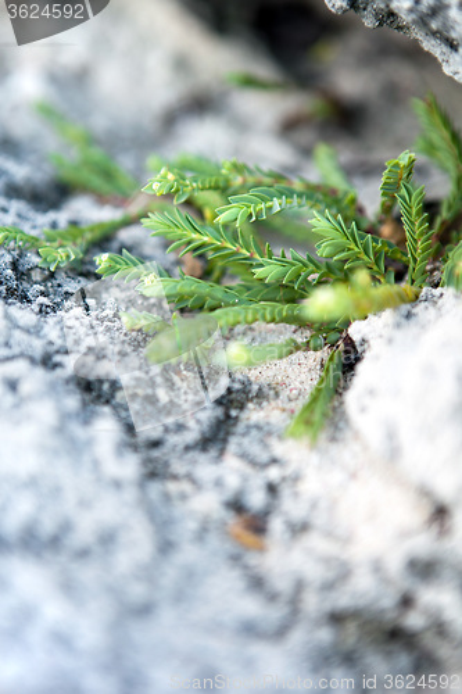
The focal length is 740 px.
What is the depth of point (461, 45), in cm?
19.8
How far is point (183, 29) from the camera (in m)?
0.35
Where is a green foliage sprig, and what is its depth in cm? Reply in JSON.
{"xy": [86, 160], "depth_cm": 28.3}
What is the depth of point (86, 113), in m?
0.33
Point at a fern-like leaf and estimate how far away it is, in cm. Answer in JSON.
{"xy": [355, 299], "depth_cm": 17.2}
